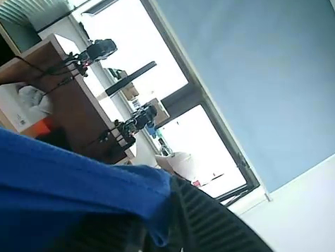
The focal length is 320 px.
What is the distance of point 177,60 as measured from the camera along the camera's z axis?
2.501m

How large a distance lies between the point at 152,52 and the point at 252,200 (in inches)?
56.05

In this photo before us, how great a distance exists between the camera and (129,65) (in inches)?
100.30

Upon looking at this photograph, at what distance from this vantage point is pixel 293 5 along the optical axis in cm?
220.8

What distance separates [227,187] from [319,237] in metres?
0.818

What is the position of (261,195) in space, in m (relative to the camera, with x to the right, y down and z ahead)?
(0.759, 0.561, 2.508)

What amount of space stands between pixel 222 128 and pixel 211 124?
0.120 metres

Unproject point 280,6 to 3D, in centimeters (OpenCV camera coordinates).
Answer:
(79.2, -83.0, 221.2)

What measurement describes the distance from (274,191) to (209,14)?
1394mm

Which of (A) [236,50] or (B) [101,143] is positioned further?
(A) [236,50]

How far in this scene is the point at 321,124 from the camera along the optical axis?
2.312 m

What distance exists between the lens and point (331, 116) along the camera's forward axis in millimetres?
2303

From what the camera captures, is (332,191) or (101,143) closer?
(101,143)

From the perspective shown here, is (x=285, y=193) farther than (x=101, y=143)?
Yes

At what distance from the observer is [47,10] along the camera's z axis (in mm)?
2132

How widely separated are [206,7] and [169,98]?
736 millimetres

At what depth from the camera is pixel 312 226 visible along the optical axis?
96.57 inches

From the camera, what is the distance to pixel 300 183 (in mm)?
2419

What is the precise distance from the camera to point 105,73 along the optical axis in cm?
228.3

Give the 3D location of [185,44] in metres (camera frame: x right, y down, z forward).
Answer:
(0.127, -0.581, 2.293)

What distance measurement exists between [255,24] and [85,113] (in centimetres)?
142.9
